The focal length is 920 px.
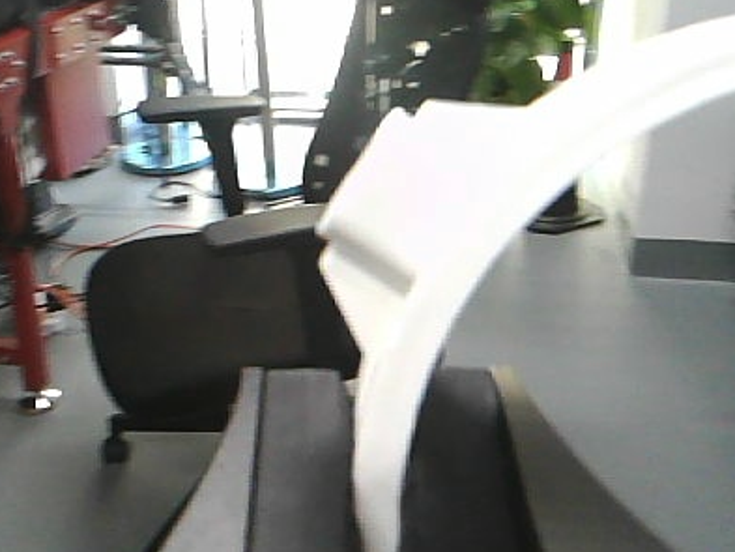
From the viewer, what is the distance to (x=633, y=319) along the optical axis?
2.221 m

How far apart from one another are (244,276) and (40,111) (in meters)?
0.581

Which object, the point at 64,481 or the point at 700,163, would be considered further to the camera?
the point at 700,163

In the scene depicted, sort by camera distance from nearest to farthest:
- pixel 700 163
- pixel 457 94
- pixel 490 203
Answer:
pixel 490 203 < pixel 457 94 < pixel 700 163

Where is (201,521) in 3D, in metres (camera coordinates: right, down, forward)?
(-0.015, 0.022, 0.086)

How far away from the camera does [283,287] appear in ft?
5.084

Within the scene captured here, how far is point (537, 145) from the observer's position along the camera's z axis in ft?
0.275

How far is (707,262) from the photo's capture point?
2342mm

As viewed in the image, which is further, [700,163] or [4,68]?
[700,163]

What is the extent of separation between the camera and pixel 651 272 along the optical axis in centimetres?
238.3

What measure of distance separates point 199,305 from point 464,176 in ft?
4.747

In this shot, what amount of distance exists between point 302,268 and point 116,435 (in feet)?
2.310

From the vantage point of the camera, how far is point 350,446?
0.303 feet

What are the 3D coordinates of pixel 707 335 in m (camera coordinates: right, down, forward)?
(0.781, 0.136, 2.151)

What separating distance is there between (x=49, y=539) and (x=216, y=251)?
72.7cm

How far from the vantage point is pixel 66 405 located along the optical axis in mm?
1951

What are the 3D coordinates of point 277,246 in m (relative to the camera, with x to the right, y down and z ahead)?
(-0.119, -0.040, 1.224)

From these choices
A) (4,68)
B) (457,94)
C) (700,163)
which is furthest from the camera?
(700,163)

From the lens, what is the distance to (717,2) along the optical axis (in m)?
2.013

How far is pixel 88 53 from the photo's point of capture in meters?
1.979

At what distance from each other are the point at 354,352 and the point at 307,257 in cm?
17.7

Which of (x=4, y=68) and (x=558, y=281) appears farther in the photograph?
(x=558, y=281)

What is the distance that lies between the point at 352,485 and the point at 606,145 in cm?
3.9
